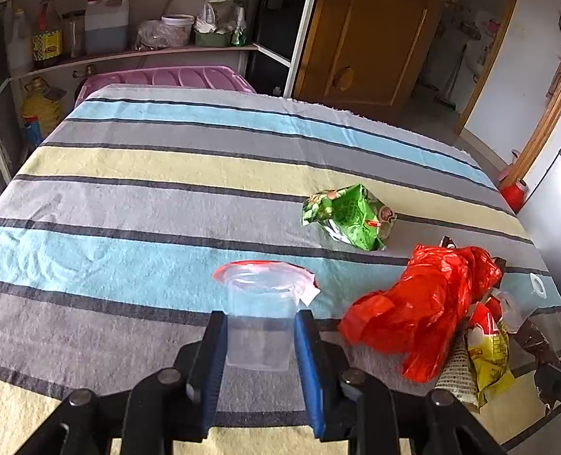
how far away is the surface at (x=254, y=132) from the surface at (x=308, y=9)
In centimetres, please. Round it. Approximately 80 centimetres
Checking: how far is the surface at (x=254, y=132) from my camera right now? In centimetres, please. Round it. Approximately 29 centimetres
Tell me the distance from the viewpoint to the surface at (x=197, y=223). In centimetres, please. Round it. Approximately 19 centimetres
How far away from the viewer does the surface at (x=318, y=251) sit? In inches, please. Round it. Approximately 8 inches
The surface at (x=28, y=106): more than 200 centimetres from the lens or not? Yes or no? No
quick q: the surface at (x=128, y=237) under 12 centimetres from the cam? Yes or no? No
